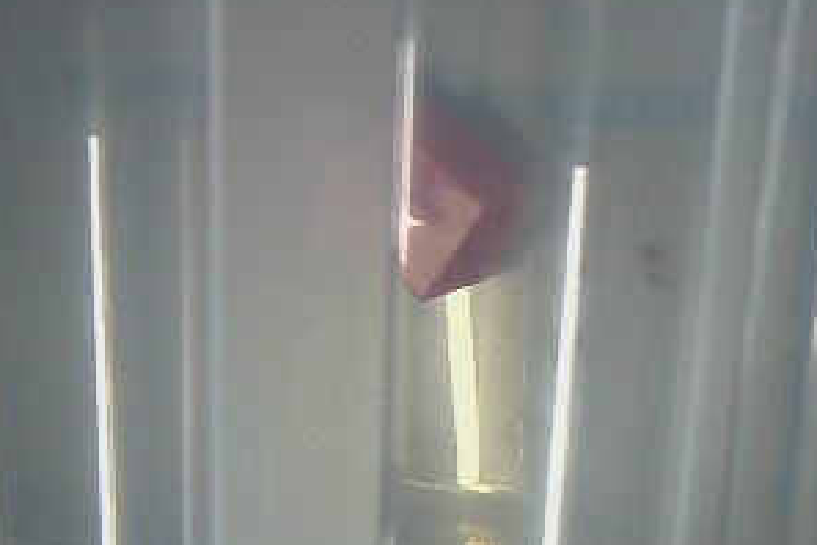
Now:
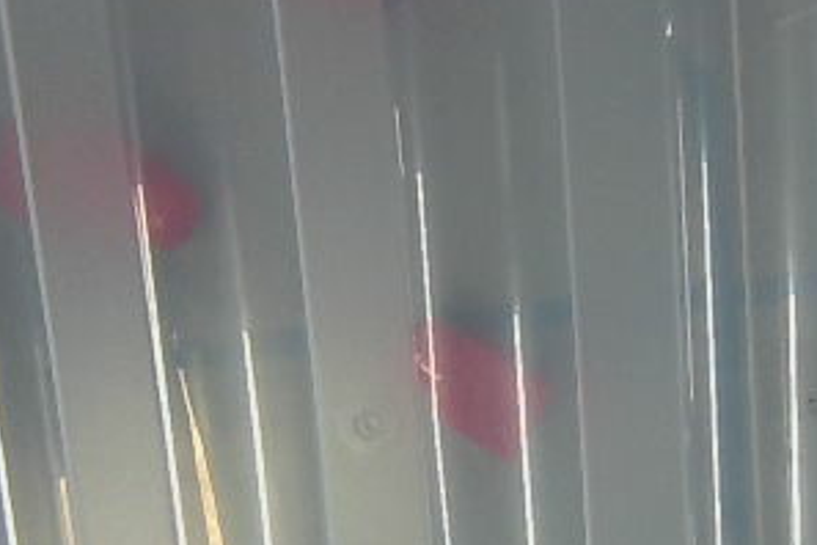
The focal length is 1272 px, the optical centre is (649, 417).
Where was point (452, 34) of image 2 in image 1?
out of view
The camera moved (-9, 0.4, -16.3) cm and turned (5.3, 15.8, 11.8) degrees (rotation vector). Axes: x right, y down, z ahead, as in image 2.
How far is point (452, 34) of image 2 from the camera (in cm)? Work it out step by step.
In image 1: out of view, so can't triangulate
Depth: about 37.9 cm
